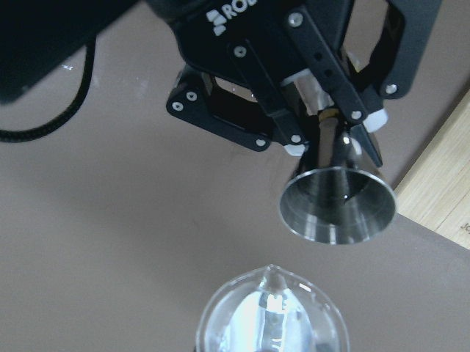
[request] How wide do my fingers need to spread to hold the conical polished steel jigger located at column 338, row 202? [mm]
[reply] ~48 mm.
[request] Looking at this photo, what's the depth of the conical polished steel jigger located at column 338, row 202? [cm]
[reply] ~18.0 cm.
